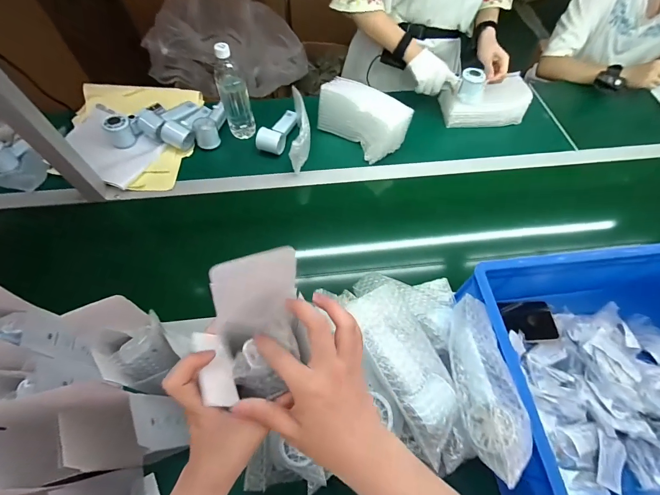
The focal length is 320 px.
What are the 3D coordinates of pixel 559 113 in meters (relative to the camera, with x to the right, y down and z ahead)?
(0.756, -0.442, 1.037)

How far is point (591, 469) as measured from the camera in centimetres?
44.3

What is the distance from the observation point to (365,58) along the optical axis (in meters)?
0.957

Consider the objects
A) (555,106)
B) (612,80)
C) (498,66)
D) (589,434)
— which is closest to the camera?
(589,434)

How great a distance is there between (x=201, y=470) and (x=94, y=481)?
0.255 m

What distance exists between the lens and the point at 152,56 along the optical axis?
1.400 m

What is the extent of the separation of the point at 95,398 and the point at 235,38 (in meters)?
1.644

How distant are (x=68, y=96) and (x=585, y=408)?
1593mm

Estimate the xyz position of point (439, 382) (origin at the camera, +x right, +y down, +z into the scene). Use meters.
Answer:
(0.138, 0.170, 0.397)

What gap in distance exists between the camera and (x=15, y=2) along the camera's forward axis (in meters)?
0.859

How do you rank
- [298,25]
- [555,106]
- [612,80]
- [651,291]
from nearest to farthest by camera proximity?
[651,291] < [612,80] < [555,106] < [298,25]

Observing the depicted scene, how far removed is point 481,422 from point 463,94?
76.6 cm

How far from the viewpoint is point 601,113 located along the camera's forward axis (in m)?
0.975

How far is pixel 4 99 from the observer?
1.650 feet

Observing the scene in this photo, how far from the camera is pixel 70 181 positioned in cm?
65.9

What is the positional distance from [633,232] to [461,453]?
1.688 metres

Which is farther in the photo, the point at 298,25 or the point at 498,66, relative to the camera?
the point at 298,25

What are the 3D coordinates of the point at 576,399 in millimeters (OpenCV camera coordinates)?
(380, 234, 486)

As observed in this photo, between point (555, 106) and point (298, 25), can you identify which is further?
point (298, 25)

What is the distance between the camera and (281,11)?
5.419ft

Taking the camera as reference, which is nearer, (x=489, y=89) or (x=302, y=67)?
(x=489, y=89)

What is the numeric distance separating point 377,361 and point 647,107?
1.151 metres

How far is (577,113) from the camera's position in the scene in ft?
3.320
